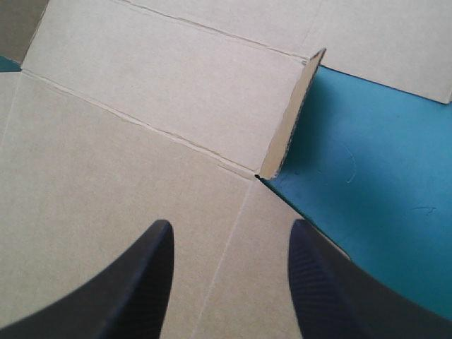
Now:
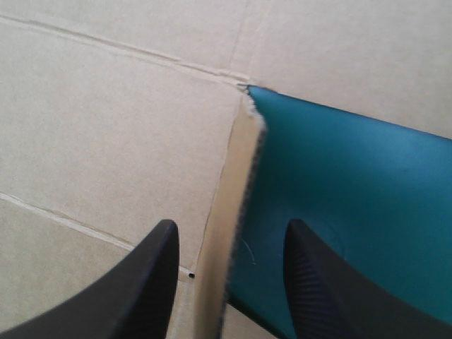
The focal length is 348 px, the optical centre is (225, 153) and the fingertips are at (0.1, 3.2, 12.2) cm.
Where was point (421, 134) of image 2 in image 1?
[409, 94]
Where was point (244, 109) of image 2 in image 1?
[305, 68]
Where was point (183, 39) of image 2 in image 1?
[273, 33]
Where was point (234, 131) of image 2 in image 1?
[297, 85]
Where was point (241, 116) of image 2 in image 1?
[303, 74]
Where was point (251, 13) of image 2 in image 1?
[316, 20]
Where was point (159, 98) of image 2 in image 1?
[252, 67]
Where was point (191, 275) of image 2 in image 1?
[256, 175]
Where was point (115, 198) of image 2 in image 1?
[213, 126]
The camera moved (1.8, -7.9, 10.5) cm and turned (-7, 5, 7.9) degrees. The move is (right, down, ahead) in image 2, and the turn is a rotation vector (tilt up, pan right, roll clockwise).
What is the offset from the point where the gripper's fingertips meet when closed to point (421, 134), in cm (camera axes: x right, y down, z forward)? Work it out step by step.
Match in image 1: (409, 94)
Lens distortion: small
With the camera's turn undone = (409, 94) rotated by (7, -5, -7.9) degrees = (365, 30)
Parallax in y = 30 − 134 = -104 px
Pixels from centre = 30 − 153 = -123 px
Depth = (focal length × move down − pixels from centre × move ahead) / parallax = (348 × (-7.9) − (-123) × 10.5) / (-104) = (-2749.2 − (-1291.5)) / (-104) = -1457.7 / (-104) = 14.0 cm
Right of the camera = (x − centre x) × depth / focal length = (421 − 225) × 14.0 / 348 = 7.9 cm
Down from the camera = (y − centre y) × depth / focal length = (134 − 153) × 14.0 / 348 = -0.8 cm
From the fingertips = (right, down, depth) − fingertips = (7.9, -0.8, 14.0) − (0.1, 3.2, 12.2) = (7.8, -4.0, 1.8) cm
Would closing now pinch that exact spot? no
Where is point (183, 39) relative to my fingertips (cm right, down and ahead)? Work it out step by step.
Match in image 1: (273, 33)
Lens distortion: small
With the camera's turn undone = (273, 33) rotated by (7, -5, -7.9) degrees = (223, -20)
Parallax in y = -20 − 39 = -59 px
Pixels from centre = -20 − 153 = -173 px
Depth = (focal length × move down − pixels from centre × move ahead) / parallax = (348 × (-7.9) − (-173) × 10.5) / (-59) = (-2749.2 − (-1816.5)) / (-59) = -932.7 / (-59) = 15.8 cm
Right of the camera = (x − centre x) × depth / focal length = (183 − 225) × 15.8 / 348 = -1.9 cm
Down from the camera = (y − centre y) × depth / focal length = (39 − 153) × 15.8 / 348 = -5.2 cm
From the fingertips = (right, down, depth) − fingertips = (-1.9, -5.2, 15.8) − (0.1, 3.2, 12.2) = (-2.0, -8.4, 3.6) cm
Would closing now pinch that exact spot? no
